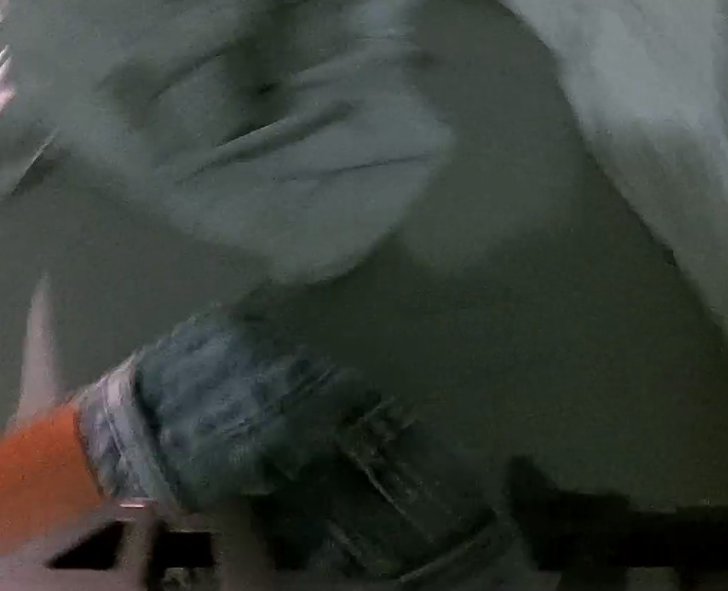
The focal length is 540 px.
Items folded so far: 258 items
How far into the scene is the crumpled pale garment at x=251, y=107, counting from the camera (millimeters)? Leave out the unit. 260
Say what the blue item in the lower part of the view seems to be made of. denim fabric
How far is the point at x=339, y=194 from where the picture was taken (millimeters)? Leave out the unit. 283
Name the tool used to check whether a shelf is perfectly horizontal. a spirit level
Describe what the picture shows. A dim, blurry close view shows crumpled pale fabric and a piece of blue denim on a dark greyish surface, with something orange at the left edge.
How much deeper does the point at x=380, y=149 sit in the image than the point at x=212, y=37 (millimeters)? Leave out the unit. 60
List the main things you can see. pale fabric, blue denim, something orange, dark gripper parts
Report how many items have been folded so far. 258 items
